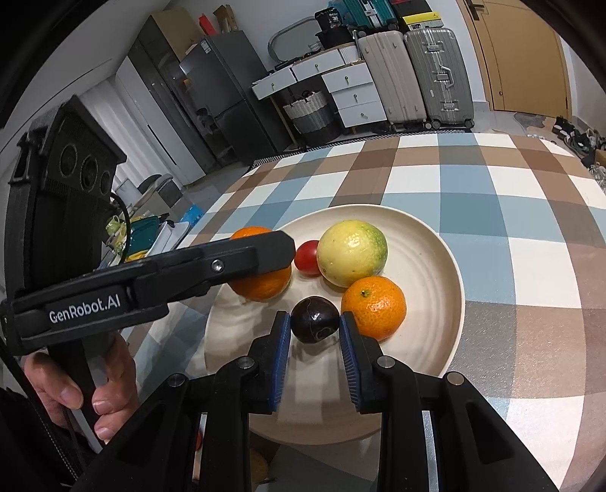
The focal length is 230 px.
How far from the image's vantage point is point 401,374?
6.9cm

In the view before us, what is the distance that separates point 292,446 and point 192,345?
6.10 inches

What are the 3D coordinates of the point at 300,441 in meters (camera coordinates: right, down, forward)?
(-0.008, 0.097, 0.098)

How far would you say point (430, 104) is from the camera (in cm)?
115.7

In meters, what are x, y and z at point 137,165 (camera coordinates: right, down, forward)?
(-2.591, -1.419, 2.439)

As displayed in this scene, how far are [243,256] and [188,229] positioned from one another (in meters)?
0.78

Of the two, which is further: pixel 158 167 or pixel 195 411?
pixel 158 167

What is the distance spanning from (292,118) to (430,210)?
187.9 cm

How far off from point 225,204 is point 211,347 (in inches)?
13.57

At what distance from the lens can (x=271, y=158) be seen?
6.751ft

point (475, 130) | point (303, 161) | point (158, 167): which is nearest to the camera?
point (303, 161)

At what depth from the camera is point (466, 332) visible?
12.3 centimetres

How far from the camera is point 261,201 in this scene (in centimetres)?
36.8

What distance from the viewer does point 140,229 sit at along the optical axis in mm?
700

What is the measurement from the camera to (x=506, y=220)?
0.16 metres

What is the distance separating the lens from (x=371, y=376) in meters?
0.07

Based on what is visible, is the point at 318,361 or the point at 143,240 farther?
the point at 143,240

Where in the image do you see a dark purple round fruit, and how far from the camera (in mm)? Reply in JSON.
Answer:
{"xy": [315, 319], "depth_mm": 117}
